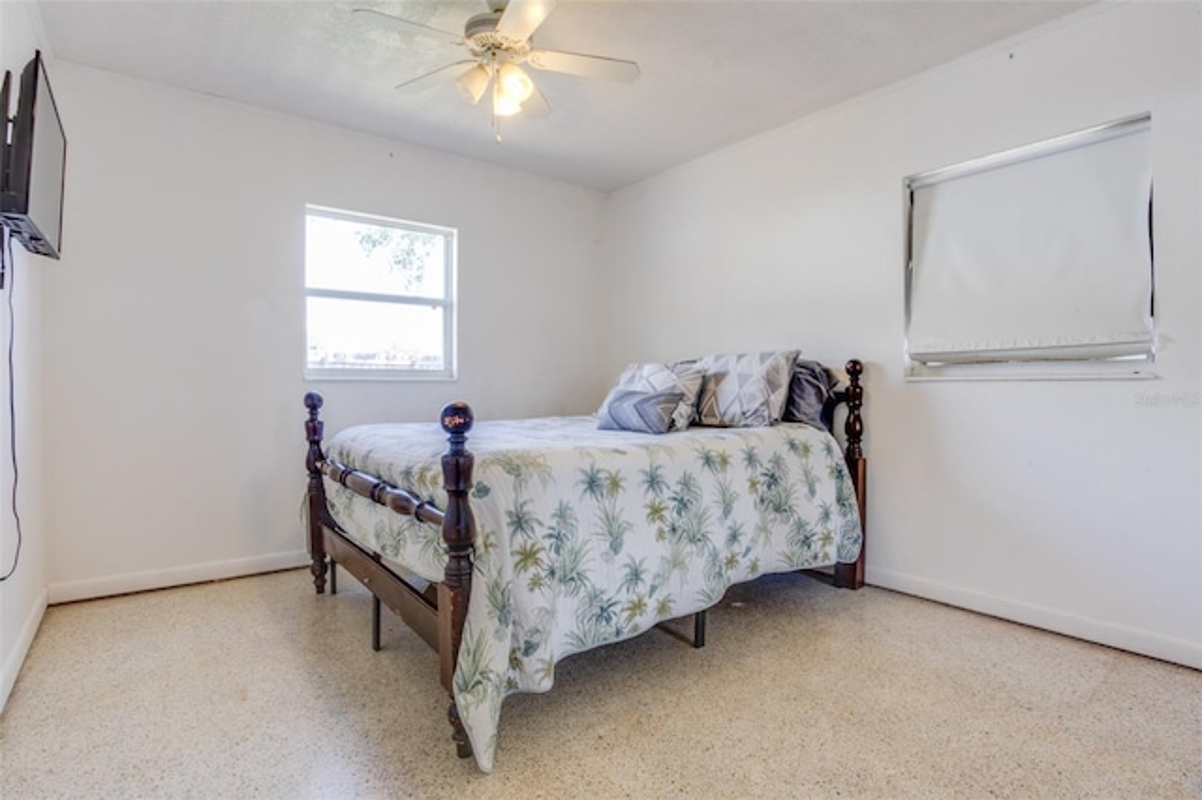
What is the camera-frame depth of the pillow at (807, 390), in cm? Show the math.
Opposite edges: (819, 362), (806, 424)
Actual size across the line of sight: about 31.5 cm
Size in pixels = sqrt((819 - 806)^2 + (424 - 362)^2) = 63 px
Focal length: about 600 px
Depth = focal length * actual size / size in pixels = 600 * 31.5 / 63 = 300.0 cm
